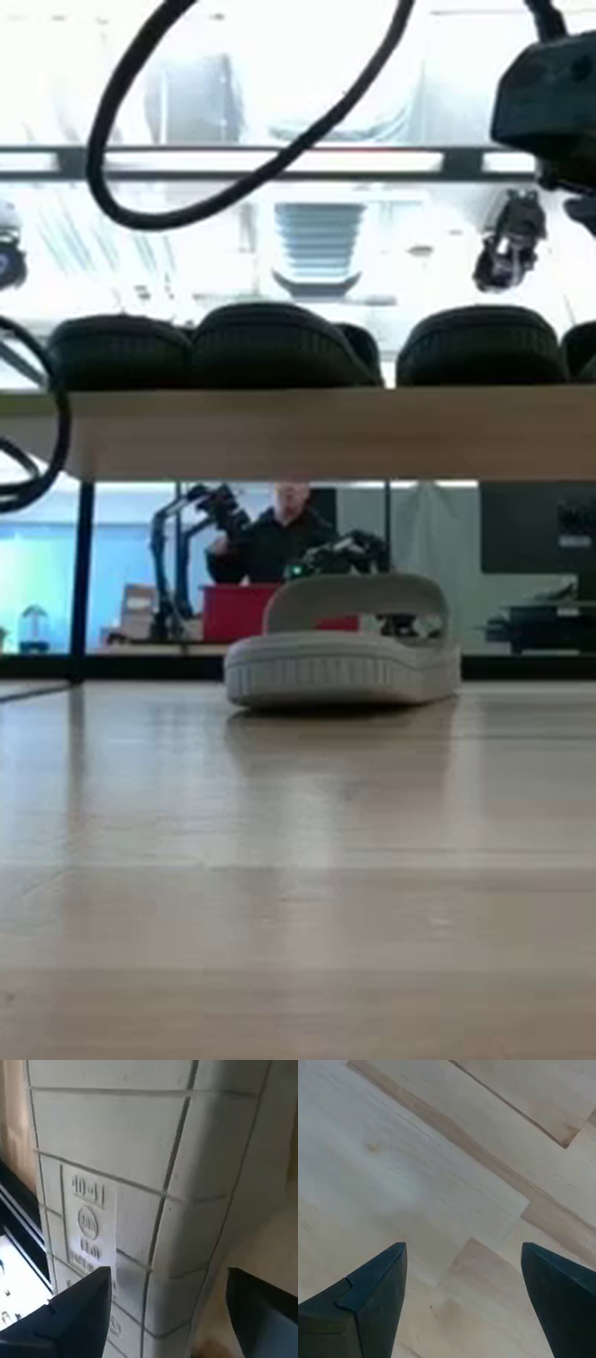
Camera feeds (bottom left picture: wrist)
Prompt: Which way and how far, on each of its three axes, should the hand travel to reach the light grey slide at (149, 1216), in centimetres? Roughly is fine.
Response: 1 cm to the left, 3 cm up and 1 cm back

